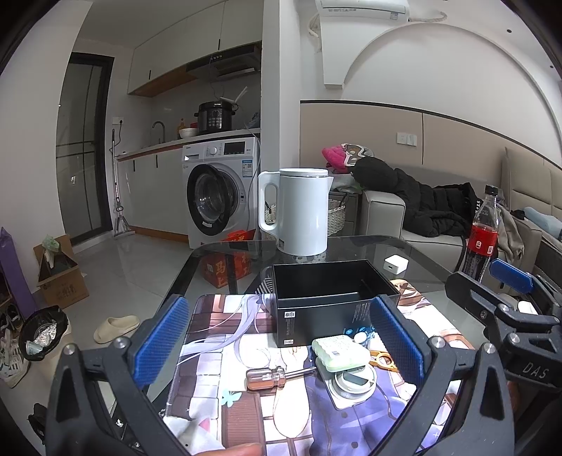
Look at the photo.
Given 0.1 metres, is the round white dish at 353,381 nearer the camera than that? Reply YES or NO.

NO

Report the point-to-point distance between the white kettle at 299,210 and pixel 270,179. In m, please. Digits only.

0.110

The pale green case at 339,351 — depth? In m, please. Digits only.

0.210

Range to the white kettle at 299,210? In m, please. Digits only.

0.537

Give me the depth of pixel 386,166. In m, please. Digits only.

1.126

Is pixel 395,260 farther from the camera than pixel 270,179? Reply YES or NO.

NO

